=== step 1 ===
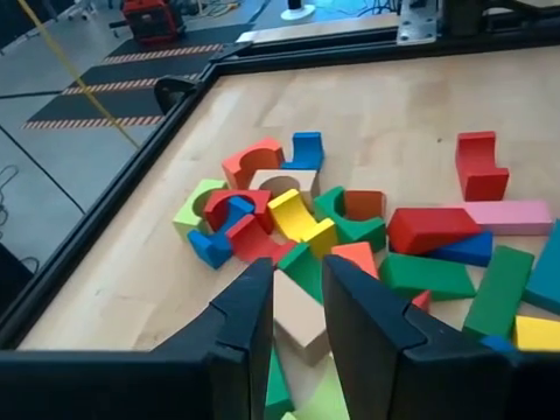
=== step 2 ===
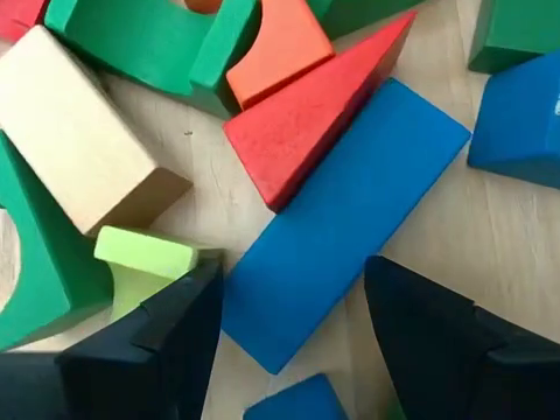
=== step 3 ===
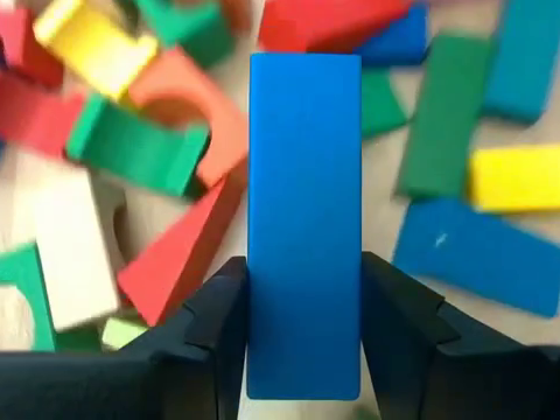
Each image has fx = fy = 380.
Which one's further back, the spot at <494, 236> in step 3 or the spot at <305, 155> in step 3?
spot at <494, 236> in step 3

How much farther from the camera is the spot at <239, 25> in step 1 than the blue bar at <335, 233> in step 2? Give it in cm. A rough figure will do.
341

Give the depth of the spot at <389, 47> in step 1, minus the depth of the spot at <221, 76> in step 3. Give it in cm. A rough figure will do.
34

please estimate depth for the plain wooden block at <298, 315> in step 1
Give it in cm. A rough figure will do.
25

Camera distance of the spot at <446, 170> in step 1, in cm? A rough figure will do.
36

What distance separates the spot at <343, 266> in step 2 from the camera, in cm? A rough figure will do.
11

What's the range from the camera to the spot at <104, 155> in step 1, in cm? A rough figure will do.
230

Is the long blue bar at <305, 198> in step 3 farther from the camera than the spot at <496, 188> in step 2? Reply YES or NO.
NO

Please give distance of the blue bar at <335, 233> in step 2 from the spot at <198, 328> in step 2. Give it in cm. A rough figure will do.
5

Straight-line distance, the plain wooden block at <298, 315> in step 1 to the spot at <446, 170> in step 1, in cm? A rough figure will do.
21

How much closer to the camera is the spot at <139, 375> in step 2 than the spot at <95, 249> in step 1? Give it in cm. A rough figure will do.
34

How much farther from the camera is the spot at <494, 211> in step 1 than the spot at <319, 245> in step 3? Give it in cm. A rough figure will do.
20

